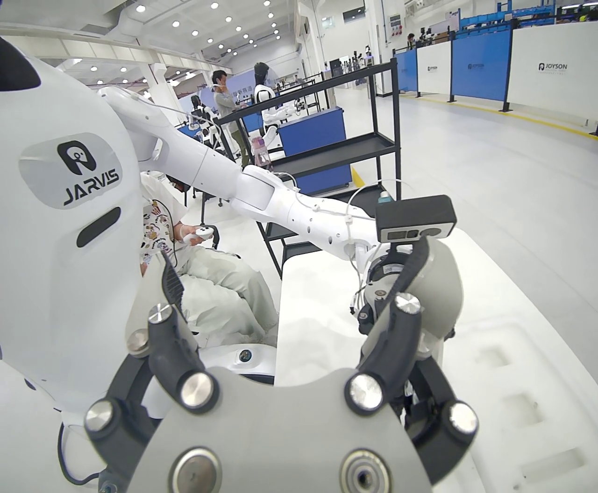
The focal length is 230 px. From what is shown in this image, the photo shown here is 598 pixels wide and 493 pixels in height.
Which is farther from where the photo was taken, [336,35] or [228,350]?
[336,35]

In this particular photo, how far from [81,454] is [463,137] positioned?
3594 millimetres

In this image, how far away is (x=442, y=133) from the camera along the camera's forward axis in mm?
2306

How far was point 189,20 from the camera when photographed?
4.334 meters

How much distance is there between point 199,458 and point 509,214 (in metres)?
1.778

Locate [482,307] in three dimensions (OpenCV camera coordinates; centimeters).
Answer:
(41.9, 15.9, 46.3)

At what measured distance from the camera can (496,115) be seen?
7.317 feet

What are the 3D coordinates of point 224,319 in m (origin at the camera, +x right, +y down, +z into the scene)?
(-0.260, 0.325, 0.859)

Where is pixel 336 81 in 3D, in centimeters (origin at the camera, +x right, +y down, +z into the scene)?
(18.3, -62.9, 89.4)

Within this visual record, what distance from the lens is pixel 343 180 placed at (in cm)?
209.0

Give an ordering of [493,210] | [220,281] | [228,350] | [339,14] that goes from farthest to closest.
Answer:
[339,14], [493,210], [220,281], [228,350]

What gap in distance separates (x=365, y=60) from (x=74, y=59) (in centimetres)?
535.1

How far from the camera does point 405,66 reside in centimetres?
368.2

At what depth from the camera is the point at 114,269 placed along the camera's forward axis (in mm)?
292

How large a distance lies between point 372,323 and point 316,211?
22.2 cm

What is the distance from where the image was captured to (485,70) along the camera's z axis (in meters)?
2.303

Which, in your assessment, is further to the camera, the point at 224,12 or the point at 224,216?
the point at 224,12

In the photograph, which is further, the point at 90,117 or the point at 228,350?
the point at 228,350

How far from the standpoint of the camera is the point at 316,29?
4445 mm

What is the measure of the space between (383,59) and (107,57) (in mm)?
5147

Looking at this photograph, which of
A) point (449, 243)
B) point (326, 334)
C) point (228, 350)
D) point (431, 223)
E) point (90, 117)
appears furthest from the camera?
point (228, 350)

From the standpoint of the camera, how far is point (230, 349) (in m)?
0.840

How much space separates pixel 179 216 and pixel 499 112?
333.2 cm
